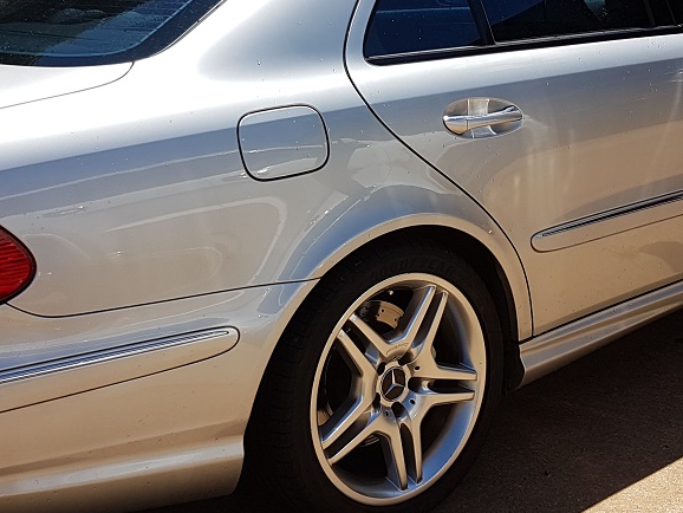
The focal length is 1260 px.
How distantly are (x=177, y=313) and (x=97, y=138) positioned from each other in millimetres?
391

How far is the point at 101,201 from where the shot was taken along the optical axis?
248 cm

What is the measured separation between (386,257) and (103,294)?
711 mm

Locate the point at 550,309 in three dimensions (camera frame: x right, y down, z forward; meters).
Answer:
(0.55, 0.14, 3.34)

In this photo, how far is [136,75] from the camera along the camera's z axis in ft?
8.71

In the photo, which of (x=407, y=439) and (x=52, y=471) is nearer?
(x=52, y=471)

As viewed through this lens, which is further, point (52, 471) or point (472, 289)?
point (472, 289)

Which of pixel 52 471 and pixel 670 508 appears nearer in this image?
pixel 52 471

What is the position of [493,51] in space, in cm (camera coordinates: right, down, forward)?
(39, -52, 317)

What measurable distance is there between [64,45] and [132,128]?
471mm

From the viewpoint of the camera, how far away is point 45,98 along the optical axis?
2561 millimetres

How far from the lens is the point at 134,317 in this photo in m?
2.54

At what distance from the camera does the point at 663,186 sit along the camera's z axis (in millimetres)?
3538

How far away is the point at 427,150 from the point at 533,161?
0.36 metres

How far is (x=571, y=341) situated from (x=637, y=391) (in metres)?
0.57

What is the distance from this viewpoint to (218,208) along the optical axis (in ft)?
8.55

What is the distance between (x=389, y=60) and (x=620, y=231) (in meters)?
0.90

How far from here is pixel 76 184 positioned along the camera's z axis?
2459 mm

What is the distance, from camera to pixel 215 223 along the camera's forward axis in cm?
260

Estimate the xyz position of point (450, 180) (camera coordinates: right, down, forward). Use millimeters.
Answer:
(262, -183, 3009)

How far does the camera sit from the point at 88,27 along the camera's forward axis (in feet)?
9.71
